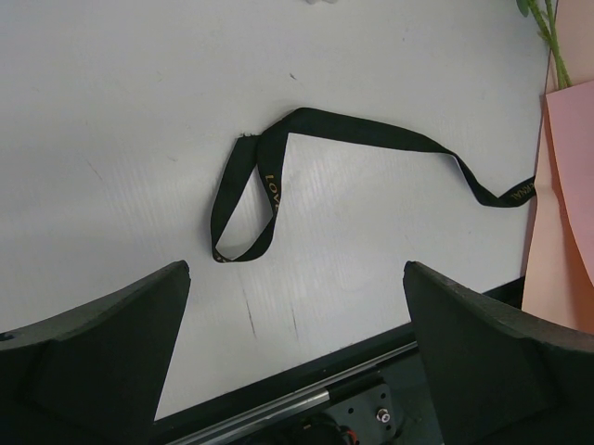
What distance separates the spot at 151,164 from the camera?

11.5 in or so.

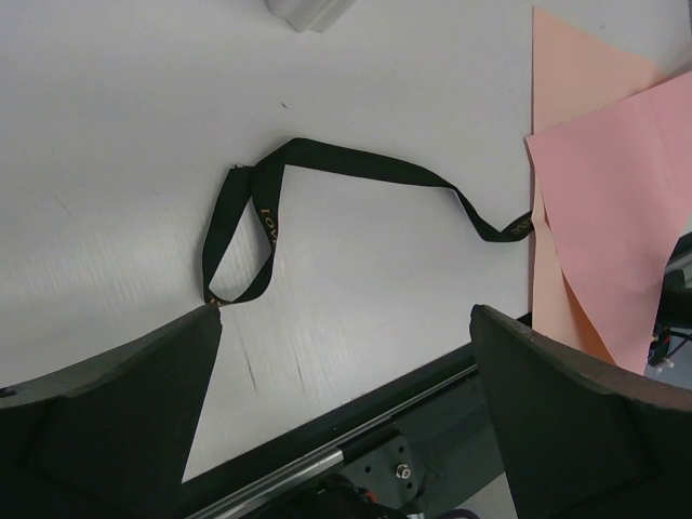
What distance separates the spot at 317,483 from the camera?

14.8 in or so.

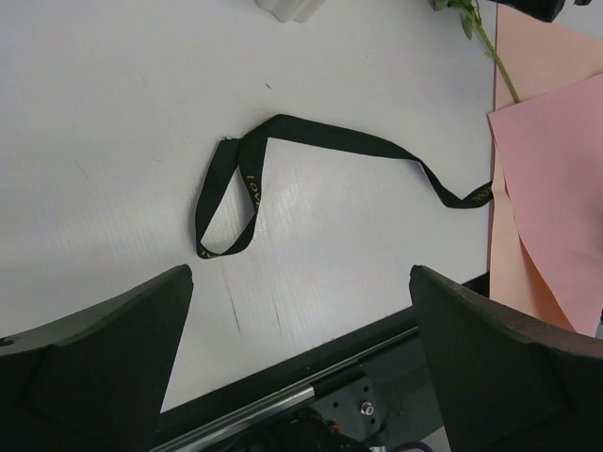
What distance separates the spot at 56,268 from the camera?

11.3 in or so.

